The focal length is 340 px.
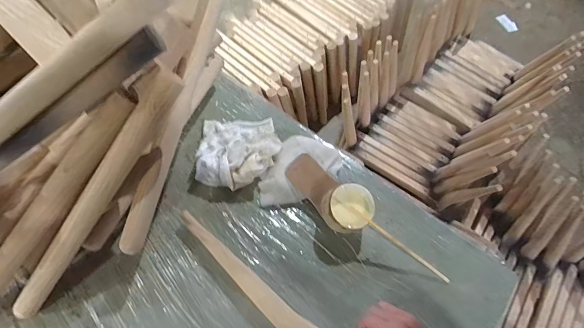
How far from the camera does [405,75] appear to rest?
127.2 cm

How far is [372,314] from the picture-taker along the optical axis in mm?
521

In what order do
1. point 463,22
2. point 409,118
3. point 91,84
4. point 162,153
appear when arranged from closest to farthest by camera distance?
point 91,84 < point 162,153 < point 409,118 < point 463,22

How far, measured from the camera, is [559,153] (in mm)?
1653

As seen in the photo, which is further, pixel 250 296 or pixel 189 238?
pixel 189 238

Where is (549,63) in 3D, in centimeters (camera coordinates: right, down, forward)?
(86.2, -33.7, 115.1)

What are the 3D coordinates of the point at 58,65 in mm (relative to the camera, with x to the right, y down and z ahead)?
(-287, -121, 424)

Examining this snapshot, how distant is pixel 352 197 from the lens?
600 millimetres

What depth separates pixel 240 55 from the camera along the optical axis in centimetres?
133.3

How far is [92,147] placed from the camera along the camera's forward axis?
1.551 ft

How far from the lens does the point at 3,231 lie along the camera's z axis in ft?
1.70

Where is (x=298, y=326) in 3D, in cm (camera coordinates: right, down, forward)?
(1.0, 24.3, 51.4)

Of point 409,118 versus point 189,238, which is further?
point 409,118

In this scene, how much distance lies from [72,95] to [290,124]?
386 mm

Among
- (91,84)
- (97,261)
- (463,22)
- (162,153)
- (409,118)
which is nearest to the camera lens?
(91,84)

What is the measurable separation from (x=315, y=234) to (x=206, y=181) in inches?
8.79

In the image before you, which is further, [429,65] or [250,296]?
[429,65]

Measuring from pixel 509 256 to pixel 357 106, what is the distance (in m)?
0.65

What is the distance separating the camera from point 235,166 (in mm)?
618

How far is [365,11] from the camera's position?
1470mm

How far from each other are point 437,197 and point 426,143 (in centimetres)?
20.9

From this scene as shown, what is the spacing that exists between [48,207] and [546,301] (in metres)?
1.26

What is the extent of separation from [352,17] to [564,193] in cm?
99.8
